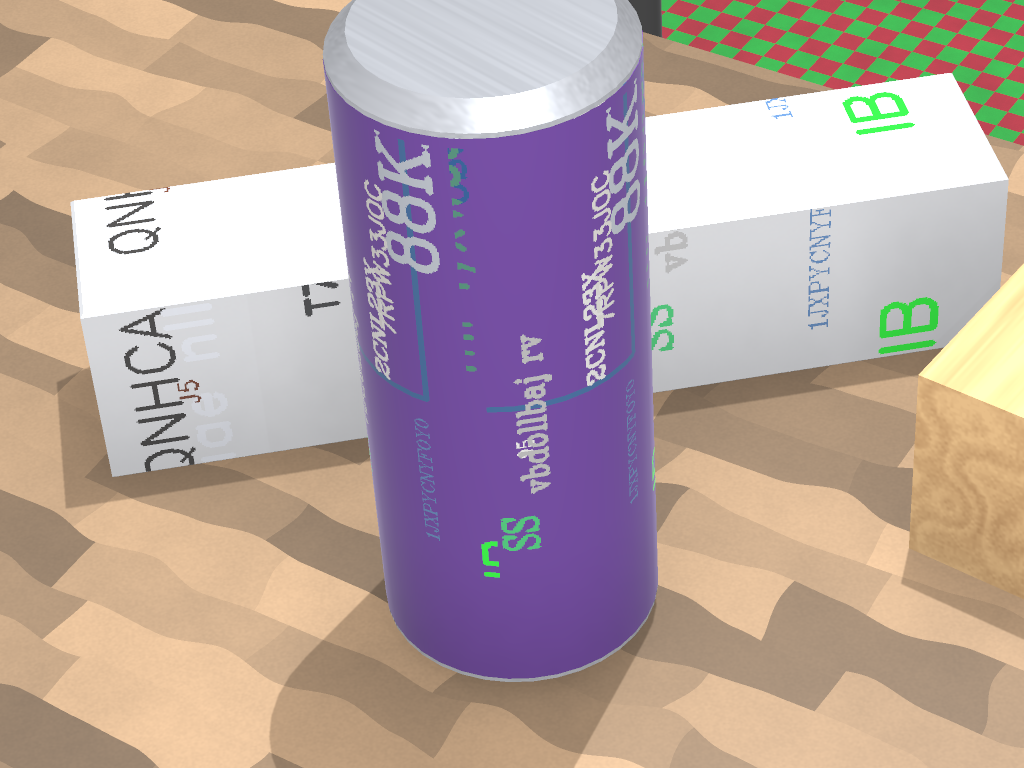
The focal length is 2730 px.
[request] So how far is the can at column 502, row 321 from the spot at pixel column 557, row 149?
[reply] 1.4 in
[request] Is the spot at pixel column 426, row 493 farther from the camera than the spot at pixel column 779, row 89, or is it the other way around?
[reply] the spot at pixel column 779, row 89
[request] Depth of the box at column 732, row 266 from the viewer?
[reply] 22.1 in
[request] the can at column 502, row 321 further than 10 in from cam
(Y/N)
[reply] Y
[request] Work out which of the spot at pixel column 105, row 276 and the spot at pixel column 557, row 149 is closer to the camera.
[reply] the spot at pixel column 557, row 149
[request] What's the distance to the spot at pixel column 979, row 249 from the camera position?
[reply] 22.4 in
[request] Q: distance between the box at column 732, row 266 and the spot at pixel column 779, row 89?
[reply] 4.5 in
[request] How far into the scene is the spot at pixel column 111, row 398, counting from the camera?
[reply] 21.8 in
